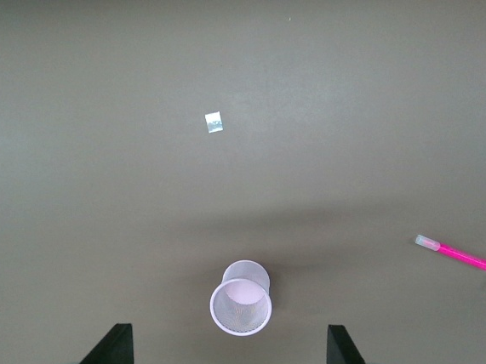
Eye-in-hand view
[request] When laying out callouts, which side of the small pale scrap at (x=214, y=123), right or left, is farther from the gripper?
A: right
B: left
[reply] B: left
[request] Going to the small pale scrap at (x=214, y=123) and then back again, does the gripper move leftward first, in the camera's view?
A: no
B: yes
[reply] B: yes
